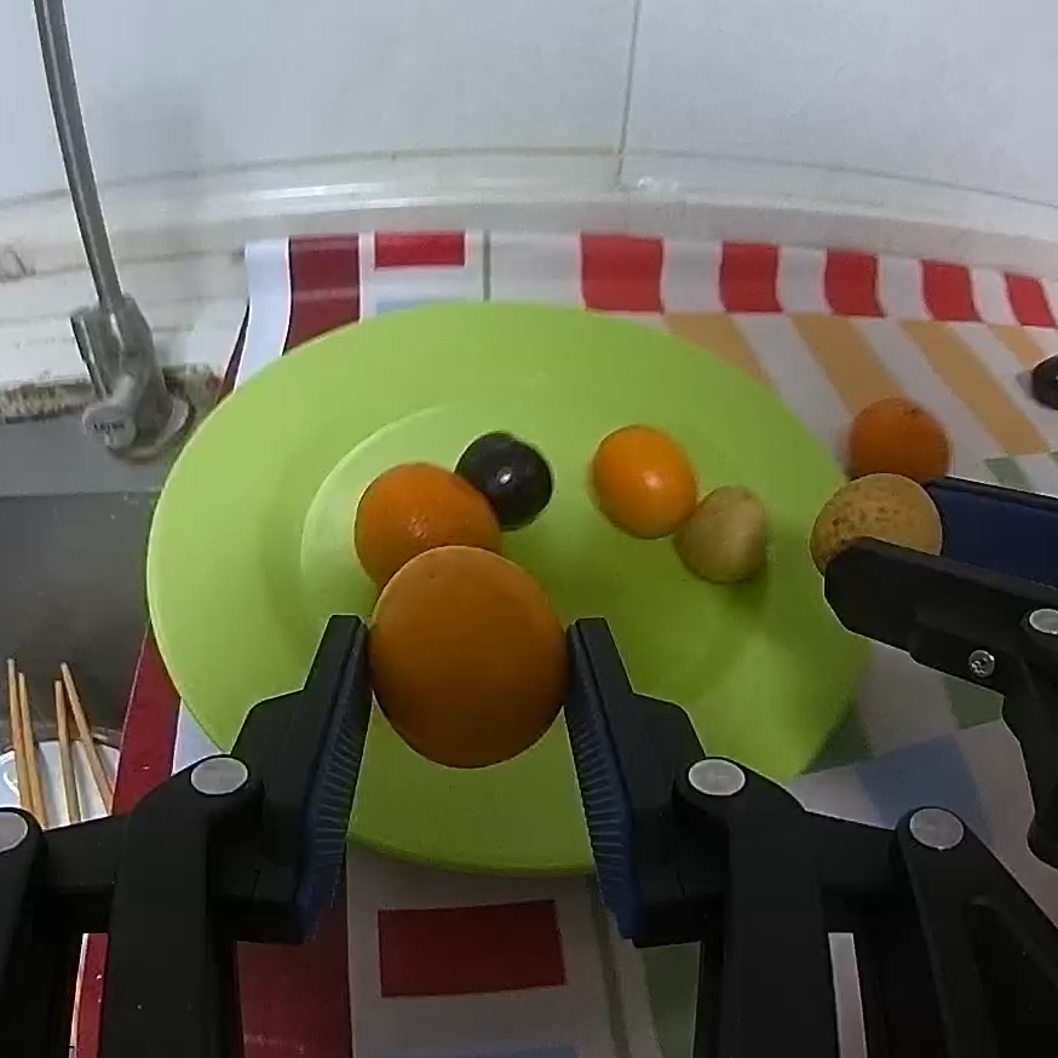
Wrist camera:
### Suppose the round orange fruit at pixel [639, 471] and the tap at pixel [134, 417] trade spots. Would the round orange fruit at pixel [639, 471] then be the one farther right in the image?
no

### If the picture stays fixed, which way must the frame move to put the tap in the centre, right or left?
left

